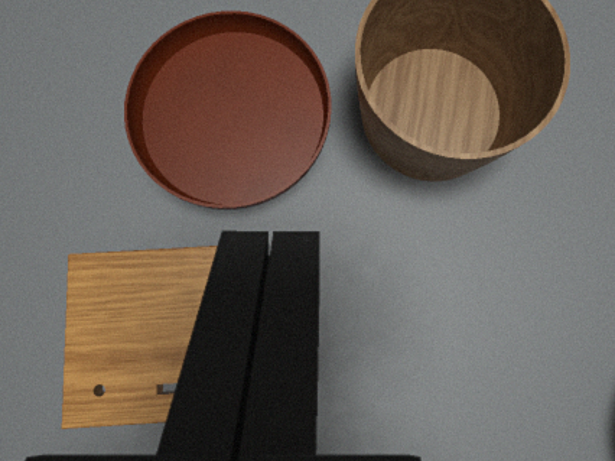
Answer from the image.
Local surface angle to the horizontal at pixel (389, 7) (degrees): 86°
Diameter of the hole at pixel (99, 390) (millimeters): 5 millimeters
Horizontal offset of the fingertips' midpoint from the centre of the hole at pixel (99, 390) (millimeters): 95 millimeters
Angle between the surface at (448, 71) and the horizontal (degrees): 0°
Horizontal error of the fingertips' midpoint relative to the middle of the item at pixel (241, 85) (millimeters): 90 millimeters
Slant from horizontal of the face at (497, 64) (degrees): 84°
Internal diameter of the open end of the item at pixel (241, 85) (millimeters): 91 millimeters
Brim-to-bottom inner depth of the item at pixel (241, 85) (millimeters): 14 millimeters
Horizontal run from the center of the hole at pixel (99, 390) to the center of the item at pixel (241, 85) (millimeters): 133 millimeters
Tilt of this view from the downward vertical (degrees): 7°
